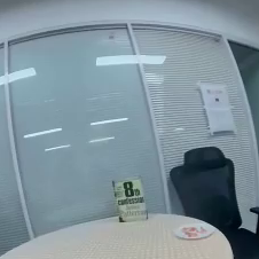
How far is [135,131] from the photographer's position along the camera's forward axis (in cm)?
139.8

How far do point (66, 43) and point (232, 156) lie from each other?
1787mm

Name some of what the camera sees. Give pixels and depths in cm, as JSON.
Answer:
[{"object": "black office chair", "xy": [212, 188], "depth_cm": 121.8}, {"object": "green sign", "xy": [132, 201], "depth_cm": 90.2}, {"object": "disc", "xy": [192, 233], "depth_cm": 56.3}]

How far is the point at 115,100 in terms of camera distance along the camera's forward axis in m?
1.43

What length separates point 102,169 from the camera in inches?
49.29

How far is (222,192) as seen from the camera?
1199mm

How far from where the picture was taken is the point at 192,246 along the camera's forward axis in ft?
1.52

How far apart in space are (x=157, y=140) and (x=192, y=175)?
385mm

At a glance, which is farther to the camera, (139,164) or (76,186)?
(139,164)

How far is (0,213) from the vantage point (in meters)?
0.97

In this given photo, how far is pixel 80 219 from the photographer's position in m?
1.10

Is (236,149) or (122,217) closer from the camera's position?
(122,217)

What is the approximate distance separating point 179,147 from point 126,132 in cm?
45.3

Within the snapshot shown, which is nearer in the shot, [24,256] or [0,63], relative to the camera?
[24,256]

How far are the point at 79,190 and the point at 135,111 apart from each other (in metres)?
0.76

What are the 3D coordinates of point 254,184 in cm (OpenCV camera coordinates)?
(130.6, 45.7, 156.0)

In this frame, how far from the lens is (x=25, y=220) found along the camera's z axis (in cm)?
100.1

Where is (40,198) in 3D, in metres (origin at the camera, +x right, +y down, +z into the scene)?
(-0.645, 0.466, 1.082)
